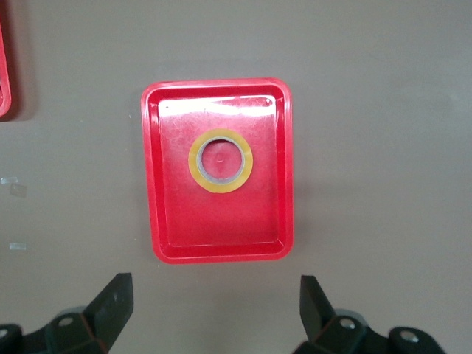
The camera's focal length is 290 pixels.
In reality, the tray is 10.4 inches wide.
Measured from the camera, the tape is 19.3 inches away.
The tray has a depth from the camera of 22.0 inches.
